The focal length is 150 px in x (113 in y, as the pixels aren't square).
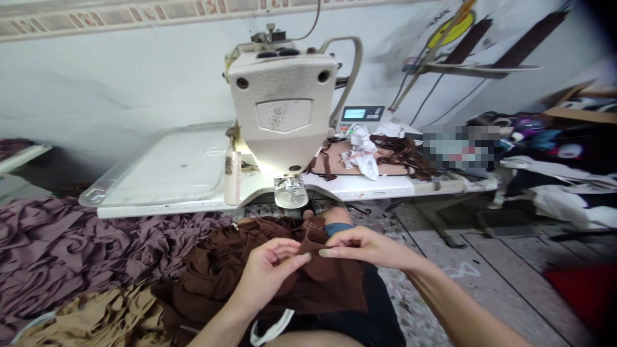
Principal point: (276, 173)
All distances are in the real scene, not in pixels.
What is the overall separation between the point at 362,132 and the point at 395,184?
0.845 feet

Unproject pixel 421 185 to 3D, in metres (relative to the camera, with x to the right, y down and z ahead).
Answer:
(0.431, 0.048, 0.451)

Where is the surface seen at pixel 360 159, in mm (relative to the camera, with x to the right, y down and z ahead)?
(278, -61, 503)

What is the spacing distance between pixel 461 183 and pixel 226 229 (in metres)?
0.744

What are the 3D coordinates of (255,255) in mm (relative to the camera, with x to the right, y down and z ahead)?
(-35, 182, 256)

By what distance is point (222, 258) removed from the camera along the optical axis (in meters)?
0.380

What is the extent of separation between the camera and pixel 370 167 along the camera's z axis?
1.568ft

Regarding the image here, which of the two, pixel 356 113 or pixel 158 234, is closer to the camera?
pixel 356 113

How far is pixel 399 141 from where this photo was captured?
0.540m

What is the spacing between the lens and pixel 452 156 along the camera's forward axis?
451 millimetres

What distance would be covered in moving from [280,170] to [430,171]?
53.3cm

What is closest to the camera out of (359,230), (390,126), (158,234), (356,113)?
(359,230)

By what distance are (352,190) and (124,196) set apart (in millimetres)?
718

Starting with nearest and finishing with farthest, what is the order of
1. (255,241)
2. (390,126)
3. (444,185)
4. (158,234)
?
(255,241) < (444,185) < (390,126) < (158,234)

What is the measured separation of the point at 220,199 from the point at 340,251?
0.356 meters

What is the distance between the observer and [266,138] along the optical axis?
0.157 metres

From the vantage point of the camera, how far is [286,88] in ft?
0.379

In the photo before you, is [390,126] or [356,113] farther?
[390,126]

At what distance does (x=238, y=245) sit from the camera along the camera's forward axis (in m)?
0.415

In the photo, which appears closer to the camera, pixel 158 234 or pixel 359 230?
pixel 359 230

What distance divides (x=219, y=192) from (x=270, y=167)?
335 millimetres

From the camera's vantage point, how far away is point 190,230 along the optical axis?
944 millimetres

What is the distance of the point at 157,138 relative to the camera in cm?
75.0
